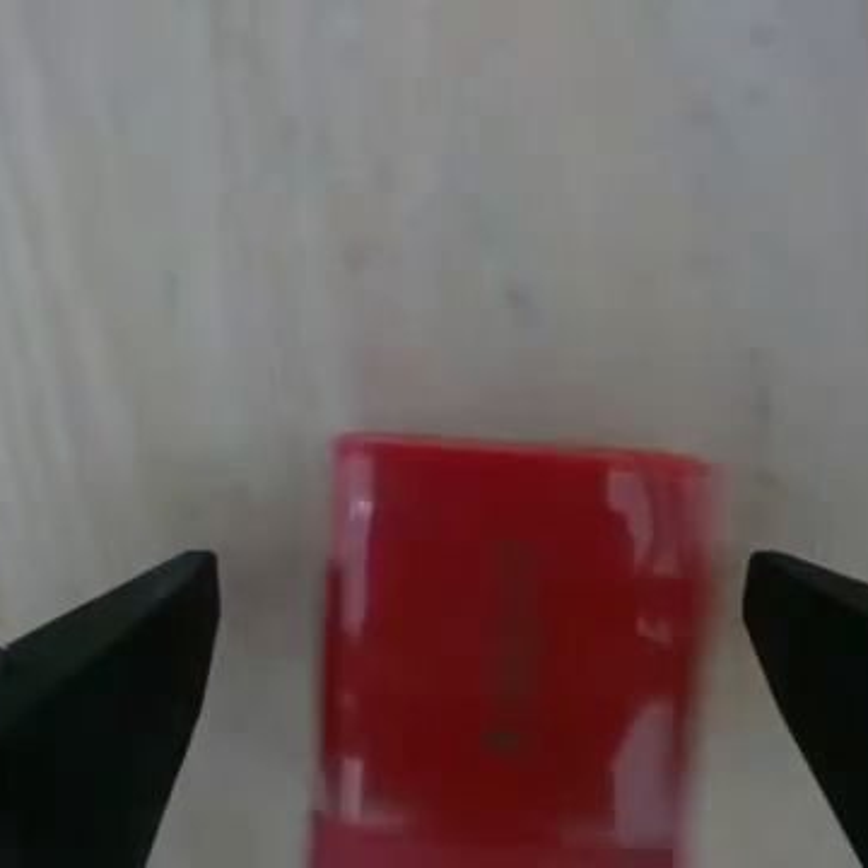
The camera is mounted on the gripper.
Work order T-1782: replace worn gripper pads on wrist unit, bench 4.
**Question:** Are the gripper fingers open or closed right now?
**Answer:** The gripper fingers are open, with a gap between them.

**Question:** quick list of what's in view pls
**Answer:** There's a shiny red rectangular object, two black gripper fingers and a pale, wood-like surface.

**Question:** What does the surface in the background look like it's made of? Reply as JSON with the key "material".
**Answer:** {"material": "wood"}

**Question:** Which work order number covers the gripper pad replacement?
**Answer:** The gripper pad replacement is under work order T-1782.

